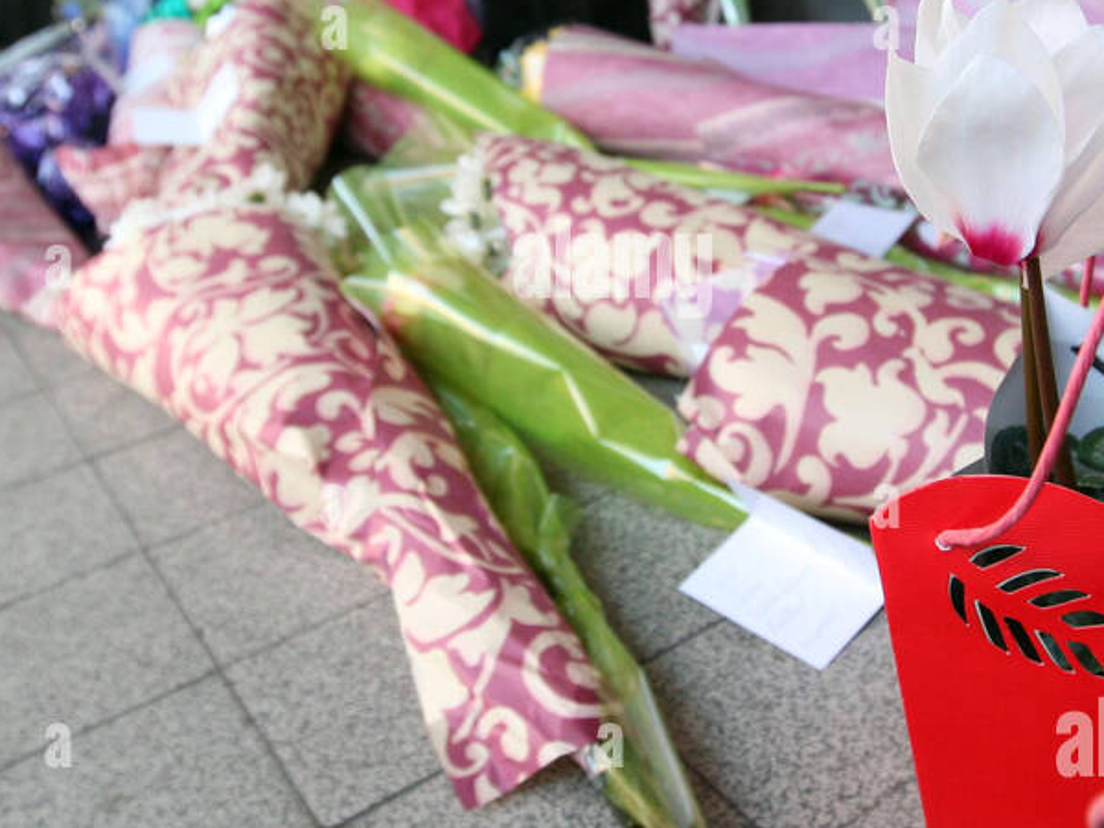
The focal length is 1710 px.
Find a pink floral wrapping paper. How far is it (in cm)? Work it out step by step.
Position in the image: (348, 471)
Edges: (151, 229), (578, 749)
Size in the image = √((578 - 151)² + (749 - 229)²) = 673 px
True size ≈ 40.4 cm
Depth = focal length · true size / size in the image = 1710 · 40.4 / 673 = 102.7 cm
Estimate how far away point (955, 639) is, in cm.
58.6
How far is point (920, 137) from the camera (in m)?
0.538
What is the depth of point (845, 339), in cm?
96.0
